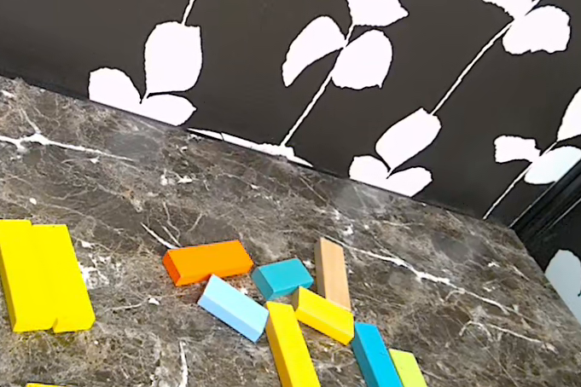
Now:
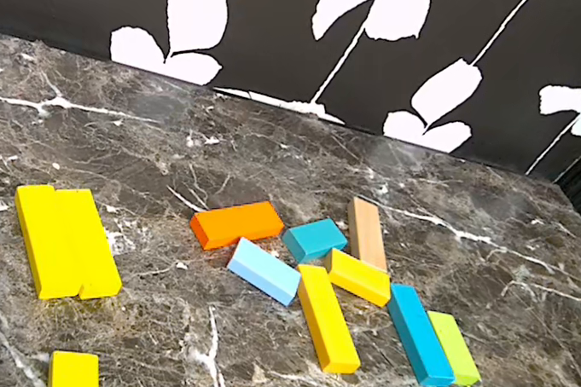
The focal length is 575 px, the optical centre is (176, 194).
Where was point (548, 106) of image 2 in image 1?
[502, 154]
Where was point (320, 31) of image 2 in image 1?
[289, 79]
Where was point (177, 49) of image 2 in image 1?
[152, 91]
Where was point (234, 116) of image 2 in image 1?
[206, 156]
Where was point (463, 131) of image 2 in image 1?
[424, 176]
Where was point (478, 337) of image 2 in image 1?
[437, 375]
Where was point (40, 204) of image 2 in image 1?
[17, 238]
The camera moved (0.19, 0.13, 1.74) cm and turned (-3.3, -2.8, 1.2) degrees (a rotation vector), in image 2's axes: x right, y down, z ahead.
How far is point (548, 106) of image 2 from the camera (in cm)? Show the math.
Same point in image 1: (502, 154)
Lens distortion: small
Corrected for the turn = (502, 154) rotated by (3.3, 2.8, -1.2) degrees = (541, 111)
Disparity in x = 541 − 548 = -7 px, too small to triangulate
Depth ≈ 80.7 cm
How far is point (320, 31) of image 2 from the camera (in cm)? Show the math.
Same point in image 1: (289, 79)
Lens distortion: small, but non-square pixels can throw off triangulation
Depth ≈ 68.9 cm
